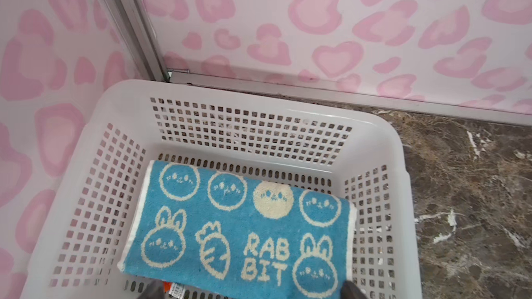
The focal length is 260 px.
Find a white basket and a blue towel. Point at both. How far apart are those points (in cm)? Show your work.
White basket: pixel (331, 150), depth ≈ 35.0 cm
Blue towel: pixel (247, 239), depth ≈ 31.4 cm
Offset in the image plane ≈ 14.7 cm
Depth offset = 35.0 - 31.4 = 3.6 cm
Straight-line distance = √(offset in the image plane² + depth offset²) = √(14.7² + 3.6²) = 15.1 cm
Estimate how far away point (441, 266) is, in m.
0.348
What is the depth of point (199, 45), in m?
0.412
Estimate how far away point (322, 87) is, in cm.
46.2
